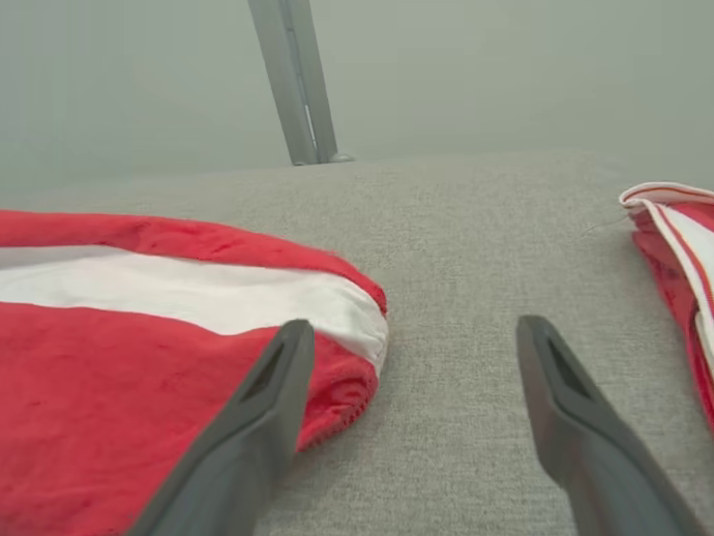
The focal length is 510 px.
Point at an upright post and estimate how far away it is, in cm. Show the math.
Pixel: (283, 48)
Edge pixels: (260, 48), (315, 35)
Apparent size = √((315 − 260)² + (48 − 35)²) = 57 px
Actual size ≈ 7.3 cm
Depth = focal length × actual size / apparent size = 510 × 7.3 / 57 = 65.3 cm
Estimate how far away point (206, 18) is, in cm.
64.1
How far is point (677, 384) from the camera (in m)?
0.200
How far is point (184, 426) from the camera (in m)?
0.170
